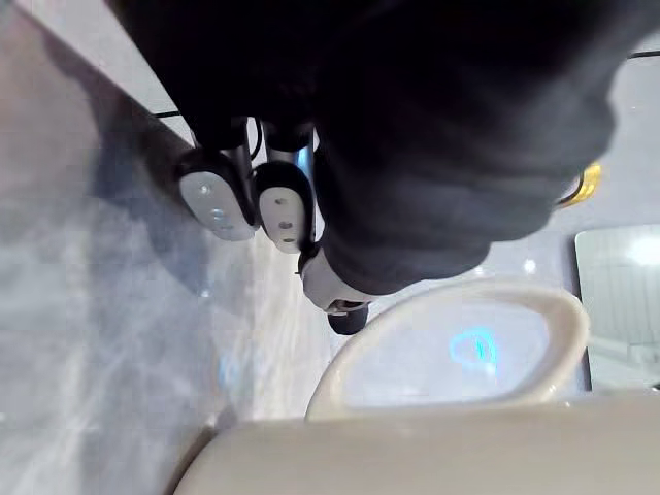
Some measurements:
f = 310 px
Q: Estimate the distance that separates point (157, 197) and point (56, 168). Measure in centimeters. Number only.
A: 2.6
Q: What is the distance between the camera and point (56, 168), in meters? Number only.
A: 0.054
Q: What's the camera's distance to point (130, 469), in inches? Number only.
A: 2.7
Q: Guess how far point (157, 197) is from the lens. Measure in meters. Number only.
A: 0.080
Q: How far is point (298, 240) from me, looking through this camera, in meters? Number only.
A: 0.110
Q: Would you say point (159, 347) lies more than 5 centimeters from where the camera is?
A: yes
